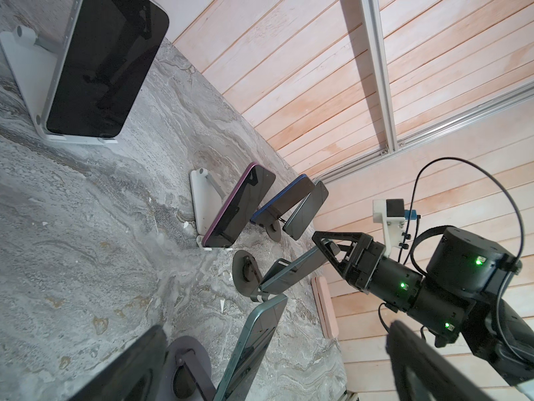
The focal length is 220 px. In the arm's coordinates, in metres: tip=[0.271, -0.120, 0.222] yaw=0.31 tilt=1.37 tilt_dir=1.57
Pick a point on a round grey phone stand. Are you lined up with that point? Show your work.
Round grey phone stand: pixel (186, 372)
Where the gripper would land if lowered vertically: (53, 383)
Gap right in the picture ≈ 0.123 m
Gap up in the picture ≈ 0.020 m
Picture right, in the arm's axes = (cos(yaw), sin(yaw)) = (cos(0.31), sin(0.31)) = (0.952, 0.305)
Picture up, in the arm's axes = (-sin(yaw), cos(yaw)) = (-0.305, 0.952)
Move = gap right × picture right + gap up × picture up = 0.123 × (0.952, 0.305) + 0.020 × (-0.305, 0.952) = (0.111, 0.057) m
Goal = tip + move = (0.271, -0.120) + (0.111, 0.057) = (0.382, -0.063) m
Distance to move = √(0.111² + 0.057²) = 0.125 m
Lined up (within 0.02 m)? 0.125 ≥ 0.02, so no
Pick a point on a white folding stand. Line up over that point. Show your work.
White folding stand: pixel (208, 195)
Where the gripper would land if lowered vertically: (53, 383)
Gap right in the picture ≈ 0.088 m
Gap up in the picture ≈ 0.264 m
Picture right, in the arm's axes = (cos(yaw), sin(yaw)) = (cos(0.31), sin(0.31)) = (0.952, 0.305)
Picture up, in the arm's axes = (-sin(yaw), cos(yaw)) = (-0.305, 0.952)
Move = gap right × picture right + gap up × picture up = 0.088 × (0.952, 0.305) + 0.264 × (-0.305, 0.952) = (0.003, 0.278) m
Goal = tip + move = (0.271, -0.120) + (0.003, 0.278) = (0.274, 0.158) m
Distance to move = √(0.003² + 0.278²) = 0.278 m
Lined up already (within 0.02 m)? 0.278 ≥ 0.02, so no
